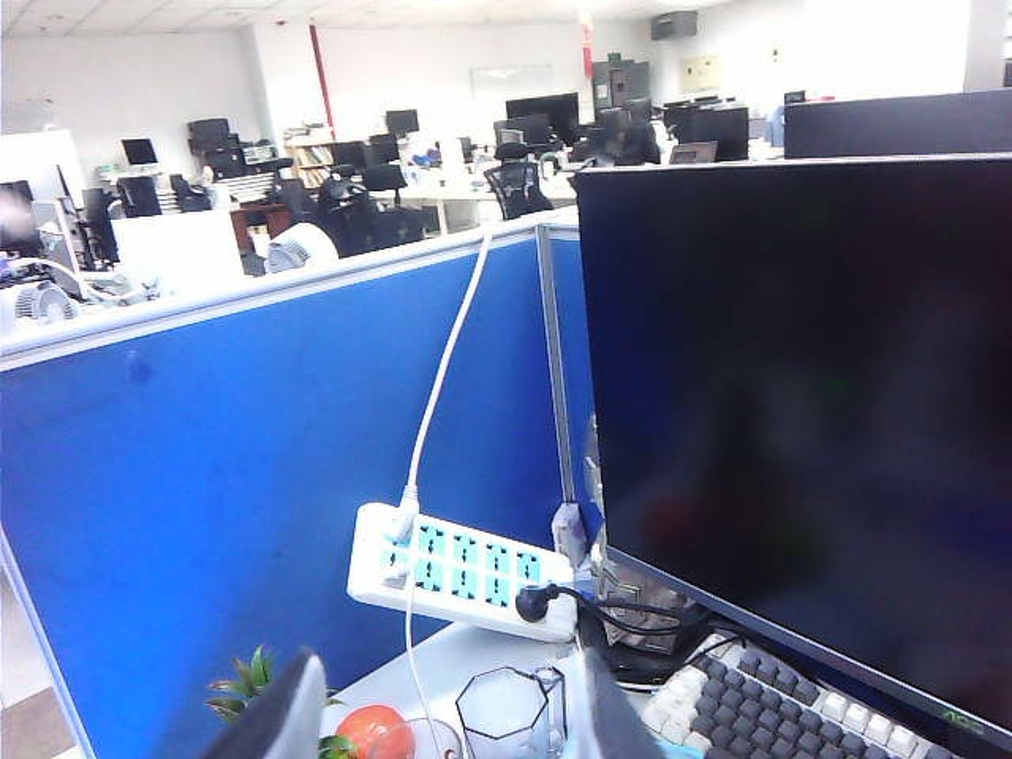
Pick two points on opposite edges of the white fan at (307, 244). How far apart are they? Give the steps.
Actual size ≈ 21.8 cm
Endpoints: (268, 251), (330, 240)
Apparent size = √((330 - 268)² + (251 - 240)²) = 63 px
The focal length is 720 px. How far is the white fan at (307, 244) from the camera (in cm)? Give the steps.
Distance from the camera = focal length · actual size / apparent size = 720 · 21.8 / 63 = 249.1 cm
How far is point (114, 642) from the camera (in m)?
0.637
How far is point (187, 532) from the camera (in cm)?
66.1
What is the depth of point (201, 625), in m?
0.685
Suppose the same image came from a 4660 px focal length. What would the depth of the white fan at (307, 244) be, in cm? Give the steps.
Distance from the camera = focal length · actual size / apparent size = 4660 · 21.8 / 63 = 1612.5 cm
